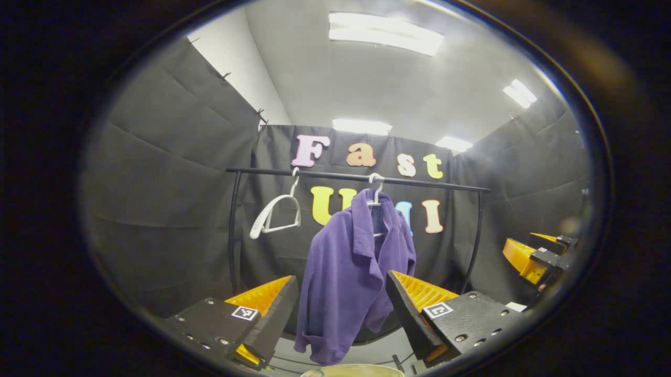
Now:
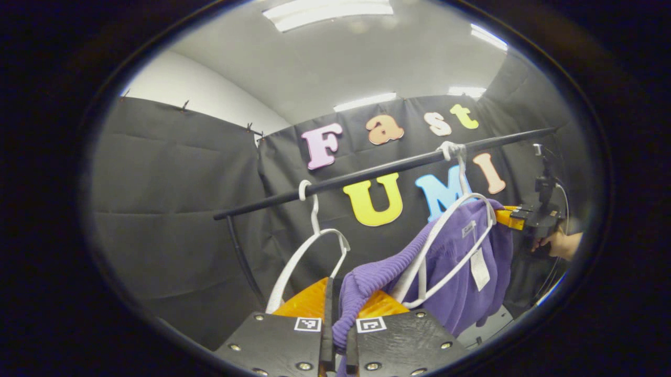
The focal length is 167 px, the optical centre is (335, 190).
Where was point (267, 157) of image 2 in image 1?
[263, 142]
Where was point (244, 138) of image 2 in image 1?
[252, 120]
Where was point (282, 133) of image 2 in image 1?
[283, 128]
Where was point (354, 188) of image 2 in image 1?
[320, 191]
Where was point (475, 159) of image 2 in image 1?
[424, 202]
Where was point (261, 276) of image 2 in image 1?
[221, 235]
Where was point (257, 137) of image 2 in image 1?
[261, 123]
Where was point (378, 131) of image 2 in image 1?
[356, 155]
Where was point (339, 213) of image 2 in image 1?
[300, 204]
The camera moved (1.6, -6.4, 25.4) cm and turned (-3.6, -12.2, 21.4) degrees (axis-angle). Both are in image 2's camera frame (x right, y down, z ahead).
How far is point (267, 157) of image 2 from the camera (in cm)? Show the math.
Match in image 1: (263, 142)
Lens distortion: too large to triangulate
Depth by eye ≈ 110.7 cm
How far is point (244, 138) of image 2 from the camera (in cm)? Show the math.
Match in image 1: (252, 120)
Lens distortion: too large to triangulate
Depth by eye ≈ 110.0 cm
